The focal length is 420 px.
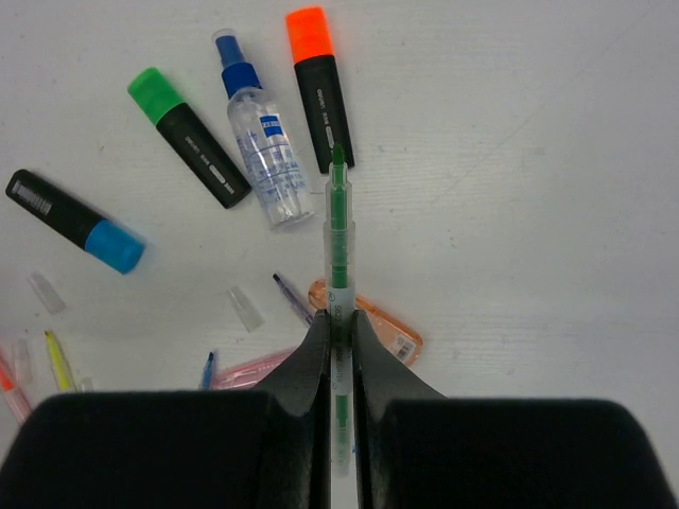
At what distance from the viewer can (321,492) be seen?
6.5cm

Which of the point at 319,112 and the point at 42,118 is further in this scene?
the point at 42,118

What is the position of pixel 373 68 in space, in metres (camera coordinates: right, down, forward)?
(0.018, -0.130, 0.279)

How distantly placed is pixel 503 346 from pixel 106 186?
30.3 centimetres

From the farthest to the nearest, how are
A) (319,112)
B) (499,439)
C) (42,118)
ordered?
1. (42,118)
2. (319,112)
3. (499,439)

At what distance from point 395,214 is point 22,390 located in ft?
1.015

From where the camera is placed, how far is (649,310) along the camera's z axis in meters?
0.278

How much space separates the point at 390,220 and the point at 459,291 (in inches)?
2.67

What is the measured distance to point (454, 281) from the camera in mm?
286

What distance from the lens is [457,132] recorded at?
279 millimetres

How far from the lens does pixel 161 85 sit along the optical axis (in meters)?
0.275

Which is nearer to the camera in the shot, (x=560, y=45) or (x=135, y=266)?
(x=560, y=45)

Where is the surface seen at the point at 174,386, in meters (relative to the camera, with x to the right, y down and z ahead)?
(-0.127, 0.092, 0.304)

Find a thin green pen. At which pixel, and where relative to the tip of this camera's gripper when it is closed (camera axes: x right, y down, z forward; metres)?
(336, 228), offset (-0.002, -0.027, -0.028)

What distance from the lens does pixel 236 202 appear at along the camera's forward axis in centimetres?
28.6

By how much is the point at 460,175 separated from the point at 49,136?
0.966ft

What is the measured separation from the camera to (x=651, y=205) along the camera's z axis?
0.898 feet

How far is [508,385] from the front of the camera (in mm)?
288
